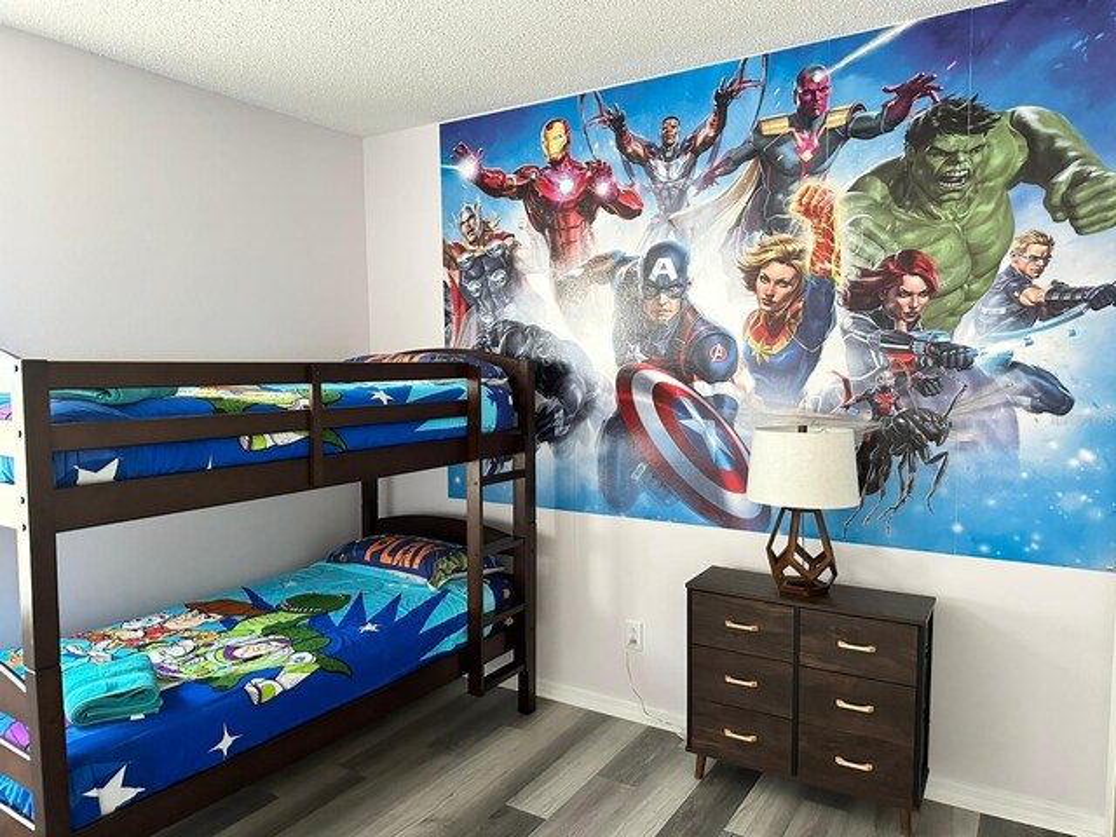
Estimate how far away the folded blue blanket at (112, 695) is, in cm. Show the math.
Edge pixels: (63, 699), (159, 683)
True span ≈ 24.4 cm
Span in the image = √((159 − 63)² + (699 − 683)²) = 97 px
Focal length ≈ 780 px
Distance = focal length × true span / span in the image = 780 × 24.4 / 97 = 196.2 cm
